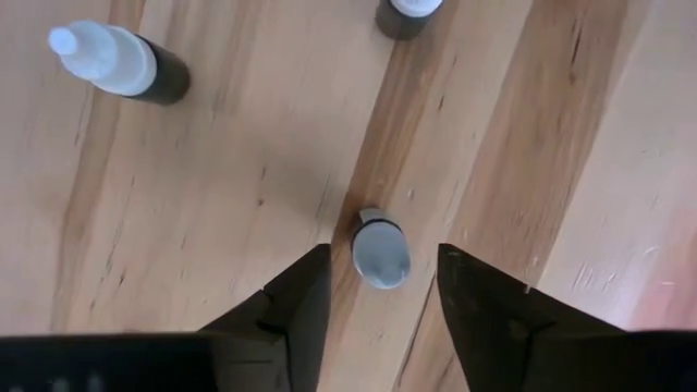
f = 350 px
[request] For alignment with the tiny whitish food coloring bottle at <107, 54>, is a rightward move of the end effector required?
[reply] Nope
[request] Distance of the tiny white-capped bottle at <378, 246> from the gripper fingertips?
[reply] 9 millimetres
